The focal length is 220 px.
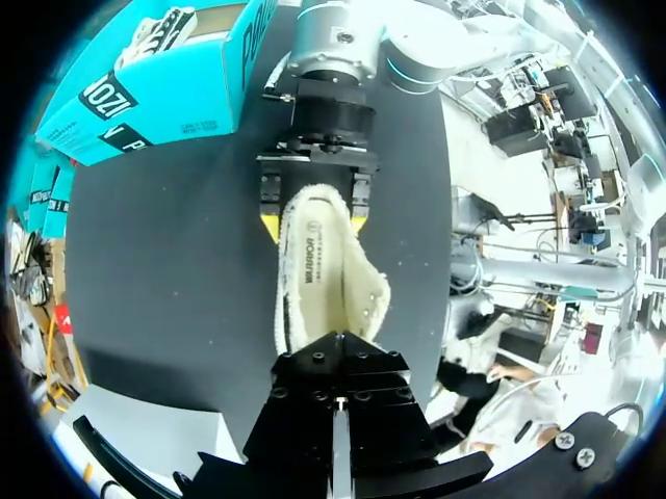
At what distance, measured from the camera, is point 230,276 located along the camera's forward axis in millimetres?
236

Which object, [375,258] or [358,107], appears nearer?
[358,107]

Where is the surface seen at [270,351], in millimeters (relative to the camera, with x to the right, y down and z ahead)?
(-89, 124, 254)

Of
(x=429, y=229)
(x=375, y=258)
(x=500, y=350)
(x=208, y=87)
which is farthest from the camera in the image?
(x=500, y=350)

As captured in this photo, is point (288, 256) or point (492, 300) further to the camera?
point (492, 300)

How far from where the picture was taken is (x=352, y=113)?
137 millimetres

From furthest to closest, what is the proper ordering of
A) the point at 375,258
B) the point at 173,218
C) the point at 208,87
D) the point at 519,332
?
the point at 519,332, the point at 375,258, the point at 173,218, the point at 208,87

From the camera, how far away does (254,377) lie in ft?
0.806

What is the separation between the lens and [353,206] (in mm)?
250

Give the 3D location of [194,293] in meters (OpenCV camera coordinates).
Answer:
(-0.174, 0.046, 0.219)

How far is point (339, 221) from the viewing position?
0.240m

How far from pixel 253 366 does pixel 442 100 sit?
2040 mm

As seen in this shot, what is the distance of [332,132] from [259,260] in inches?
6.63

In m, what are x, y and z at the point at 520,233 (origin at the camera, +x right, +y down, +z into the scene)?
(1.687, -0.206, 1.525)

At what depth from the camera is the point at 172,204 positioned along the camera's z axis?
0.204 meters

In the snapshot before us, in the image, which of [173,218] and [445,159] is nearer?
[173,218]

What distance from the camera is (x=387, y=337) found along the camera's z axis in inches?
12.47

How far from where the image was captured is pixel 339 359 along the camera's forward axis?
0.280 feet

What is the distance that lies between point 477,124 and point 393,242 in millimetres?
2152

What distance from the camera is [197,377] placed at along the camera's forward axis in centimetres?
21.6

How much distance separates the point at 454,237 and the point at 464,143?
1.027m

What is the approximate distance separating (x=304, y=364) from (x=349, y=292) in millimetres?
158

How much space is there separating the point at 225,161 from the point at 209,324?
0.201 meters
